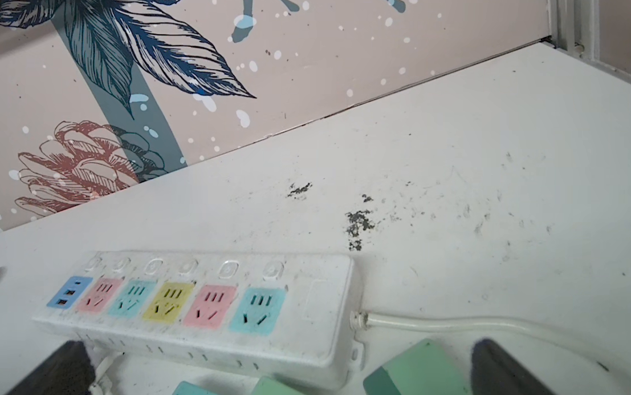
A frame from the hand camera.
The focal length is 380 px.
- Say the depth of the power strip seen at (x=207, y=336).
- About 273 mm
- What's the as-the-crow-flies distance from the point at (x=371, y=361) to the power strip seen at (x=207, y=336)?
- About 109 mm
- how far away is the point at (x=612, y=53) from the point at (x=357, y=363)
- About 487 mm
